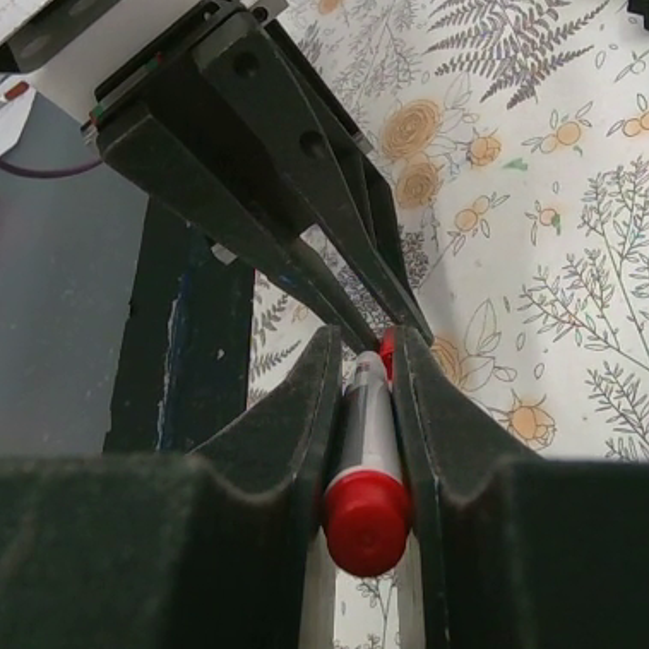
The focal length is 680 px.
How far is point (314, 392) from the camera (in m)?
0.11
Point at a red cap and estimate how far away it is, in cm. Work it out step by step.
Pixel: (367, 504)
Endpoints: (367, 470), (367, 576)
Apparent size = 576 − 470 = 106 px
Real size ≈ 1.1 cm
Distance = focal length × real size ÷ apparent size = 680 × 1.1 ÷ 106 = 7.1 cm
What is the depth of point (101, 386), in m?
0.45
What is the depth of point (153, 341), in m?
0.43
